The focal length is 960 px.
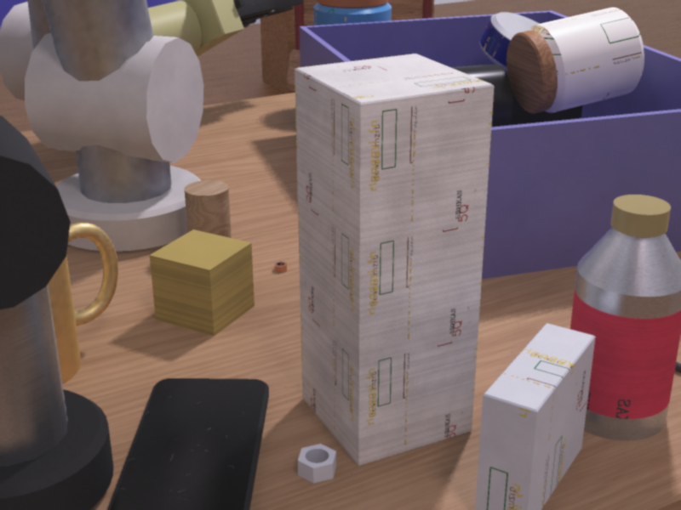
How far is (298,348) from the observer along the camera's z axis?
0.647m

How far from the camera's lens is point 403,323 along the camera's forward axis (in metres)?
0.505

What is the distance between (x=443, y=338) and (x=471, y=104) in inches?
5.11

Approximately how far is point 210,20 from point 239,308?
44.7cm

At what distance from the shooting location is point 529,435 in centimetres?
45.6

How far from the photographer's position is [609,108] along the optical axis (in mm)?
1005

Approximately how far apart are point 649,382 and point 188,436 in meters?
0.260

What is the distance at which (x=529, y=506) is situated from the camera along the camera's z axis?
1.558 ft

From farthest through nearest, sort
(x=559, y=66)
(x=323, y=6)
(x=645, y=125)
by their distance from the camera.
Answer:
(x=323, y=6)
(x=559, y=66)
(x=645, y=125)

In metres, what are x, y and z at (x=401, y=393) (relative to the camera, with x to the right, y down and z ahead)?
(0.033, 0.075, 0.523)

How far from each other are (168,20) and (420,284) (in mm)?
614

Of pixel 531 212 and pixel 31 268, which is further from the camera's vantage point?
pixel 531 212

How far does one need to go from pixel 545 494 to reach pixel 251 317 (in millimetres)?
268

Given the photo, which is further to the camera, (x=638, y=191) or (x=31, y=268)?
(x=638, y=191)

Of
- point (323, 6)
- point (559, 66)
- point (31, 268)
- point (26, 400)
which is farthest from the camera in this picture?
point (323, 6)

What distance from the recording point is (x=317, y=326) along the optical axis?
546 millimetres

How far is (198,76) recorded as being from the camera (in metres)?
0.813

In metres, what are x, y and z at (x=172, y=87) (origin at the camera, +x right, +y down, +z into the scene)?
(-0.135, -0.134, 0.771)

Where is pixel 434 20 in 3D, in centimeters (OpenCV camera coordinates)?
(10.4, -26.0, 106.6)

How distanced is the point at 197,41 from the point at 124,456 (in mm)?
606

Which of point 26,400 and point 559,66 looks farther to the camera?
point 559,66

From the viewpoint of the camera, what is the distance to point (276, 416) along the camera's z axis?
57.5 centimetres

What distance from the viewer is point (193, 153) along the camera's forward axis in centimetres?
102.0
